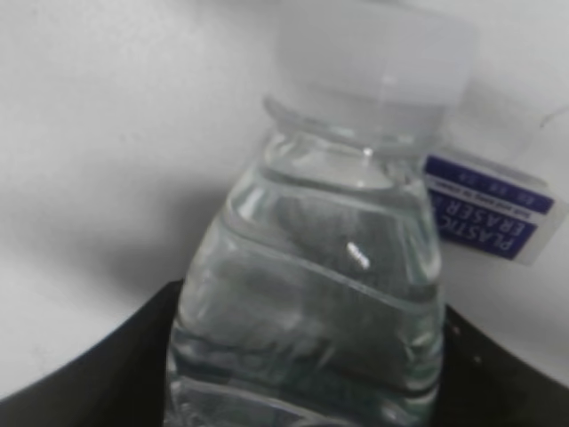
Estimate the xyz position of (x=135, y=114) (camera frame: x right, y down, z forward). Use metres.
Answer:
(-0.035, -0.020, 0.103)

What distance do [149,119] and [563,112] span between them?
0.102 metres

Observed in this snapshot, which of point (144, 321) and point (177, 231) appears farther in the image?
point (177, 231)

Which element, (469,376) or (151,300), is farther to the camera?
(151,300)

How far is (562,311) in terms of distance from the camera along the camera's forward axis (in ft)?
0.458

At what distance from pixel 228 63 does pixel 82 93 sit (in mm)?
34

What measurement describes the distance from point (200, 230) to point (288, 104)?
0.041 metres

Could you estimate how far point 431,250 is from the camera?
115 mm

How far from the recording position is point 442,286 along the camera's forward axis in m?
0.130

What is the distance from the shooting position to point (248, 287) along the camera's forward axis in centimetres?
9.5

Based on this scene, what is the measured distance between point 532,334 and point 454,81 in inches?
3.57

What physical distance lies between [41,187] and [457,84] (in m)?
0.104

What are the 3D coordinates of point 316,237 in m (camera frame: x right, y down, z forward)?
(0.007, 0.009, 0.101)

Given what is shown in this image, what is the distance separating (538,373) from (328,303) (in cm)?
3.9

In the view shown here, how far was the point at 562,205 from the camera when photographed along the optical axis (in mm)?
112

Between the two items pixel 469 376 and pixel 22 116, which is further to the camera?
pixel 22 116

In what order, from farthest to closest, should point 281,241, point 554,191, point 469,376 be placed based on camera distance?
point 554,191
point 281,241
point 469,376

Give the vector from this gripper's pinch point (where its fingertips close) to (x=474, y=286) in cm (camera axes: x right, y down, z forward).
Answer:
(5.5, -0.5, 1.2)

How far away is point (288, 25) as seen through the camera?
0.097 m

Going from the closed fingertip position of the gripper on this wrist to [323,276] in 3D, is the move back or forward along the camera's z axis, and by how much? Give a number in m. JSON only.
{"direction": "back", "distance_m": 0.024}

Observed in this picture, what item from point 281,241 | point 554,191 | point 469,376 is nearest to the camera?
point 469,376

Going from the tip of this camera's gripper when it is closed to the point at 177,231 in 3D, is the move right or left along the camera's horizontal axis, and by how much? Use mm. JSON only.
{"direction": "left", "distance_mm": 31}

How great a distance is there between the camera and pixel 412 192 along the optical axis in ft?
0.351

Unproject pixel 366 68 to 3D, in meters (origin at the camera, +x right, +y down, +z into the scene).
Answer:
(0.019, -0.030, 0.102)

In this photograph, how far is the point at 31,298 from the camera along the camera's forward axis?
0.401ft

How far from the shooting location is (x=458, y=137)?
111mm

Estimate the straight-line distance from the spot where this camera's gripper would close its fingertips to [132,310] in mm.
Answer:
46
